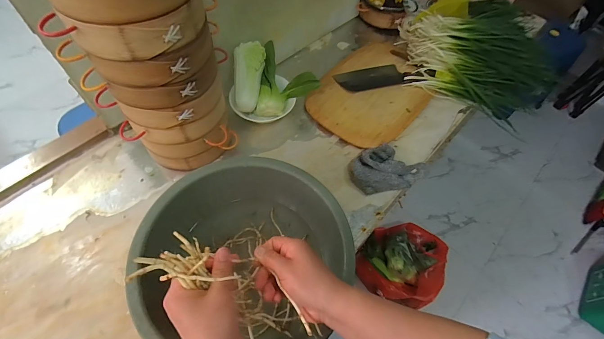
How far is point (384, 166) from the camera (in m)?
0.614
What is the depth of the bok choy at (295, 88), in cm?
69.9
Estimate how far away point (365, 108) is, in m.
0.757
